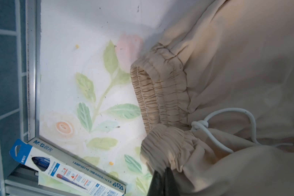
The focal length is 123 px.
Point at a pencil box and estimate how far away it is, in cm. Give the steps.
Pixel: (67, 171)
Edge pixels: (62, 182), (74, 158)
Size in the image = √((74 - 62)² + (182 - 158)²) = 27 px
Actual size ≈ 4.7 cm
Distance = focal length · actual size / size in the image = 123 · 4.7 / 27 = 21.4 cm
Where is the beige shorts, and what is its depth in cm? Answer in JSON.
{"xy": [257, 58], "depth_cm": 15.3}
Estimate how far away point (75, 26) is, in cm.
15.3
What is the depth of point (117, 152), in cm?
22.1
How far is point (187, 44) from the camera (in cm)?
13.3
